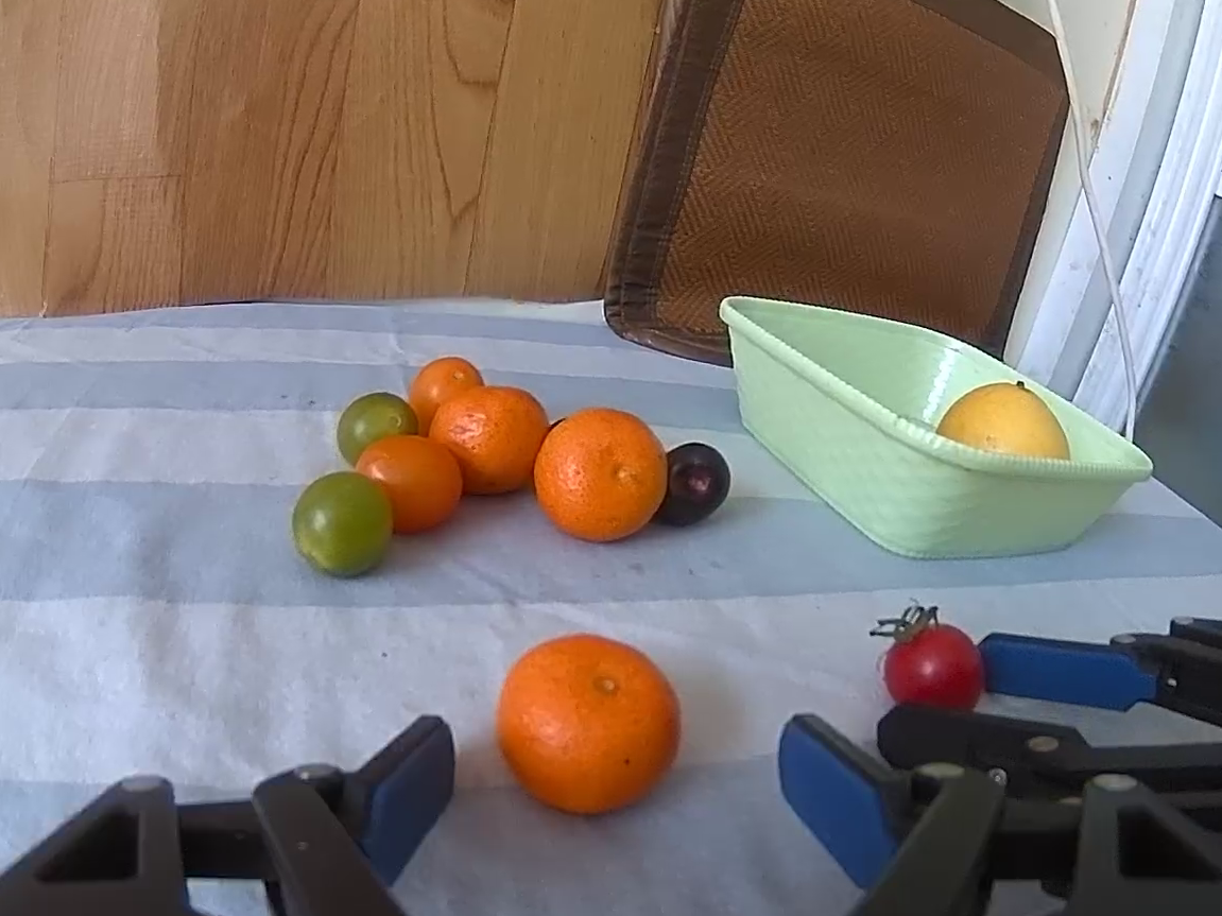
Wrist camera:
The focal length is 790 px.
Query: Would the pale green plastic basket seen at (847, 399) be on the left or right hand side of a person looking over the camera's shoulder?
1) right 2) left
Result: 1
Query: If the red fruit seen at (935, 662) stays put and the orange fruit seen at (587, 715) is nudged so they touch, which way is the orange fruit seen at (587, 715) nudged, right or left, as the camera sees it?
1) left 2) right
Result: 2
Query: If the camera image is displayed rotated a half-turn, which side, right or left, would the orange fruit seen at (587, 715) be on relative to the red fruit seen at (935, 662)?
1) right 2) left
Result: 1
Query: Does a leftward nudge carry the pale green plastic basket seen at (847, 399) away from the centre or toward the centre of the image?
1) away from the centre 2) toward the centre
Result: 2
